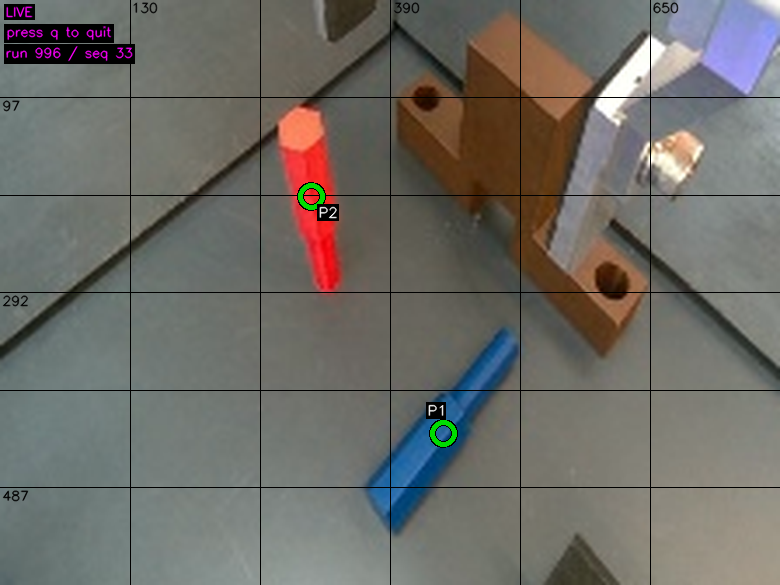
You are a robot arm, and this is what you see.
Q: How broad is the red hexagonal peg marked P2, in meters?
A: 0.019
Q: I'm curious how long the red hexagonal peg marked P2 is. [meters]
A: 0.096
